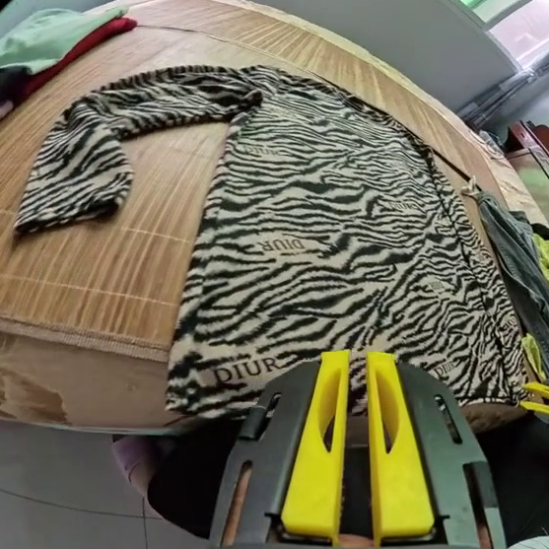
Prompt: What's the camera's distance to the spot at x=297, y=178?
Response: 47.5 centimeters

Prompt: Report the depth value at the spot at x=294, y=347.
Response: 30.6 centimeters

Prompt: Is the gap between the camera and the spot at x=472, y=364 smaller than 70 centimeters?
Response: Yes

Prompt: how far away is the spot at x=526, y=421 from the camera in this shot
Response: 44.5 centimeters

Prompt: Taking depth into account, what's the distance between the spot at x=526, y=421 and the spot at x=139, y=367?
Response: 85.1 centimeters

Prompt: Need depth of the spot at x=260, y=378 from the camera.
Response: 27.5 centimeters

